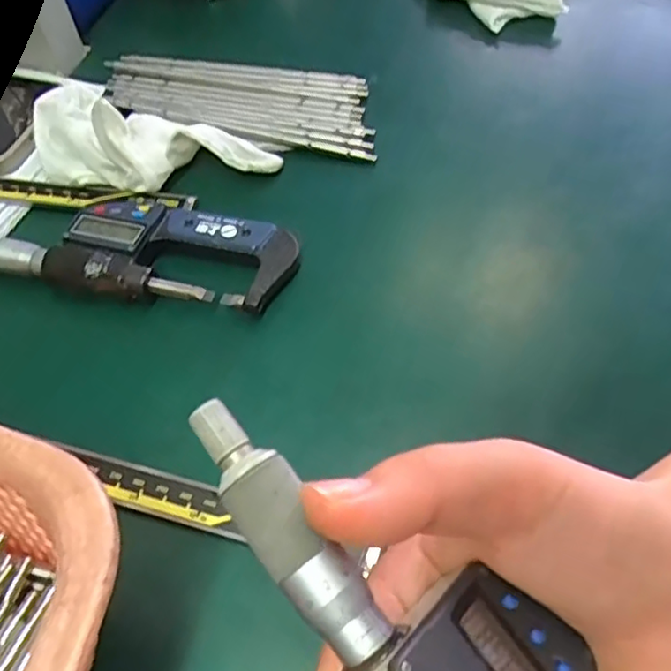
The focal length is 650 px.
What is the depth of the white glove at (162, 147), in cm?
33.9
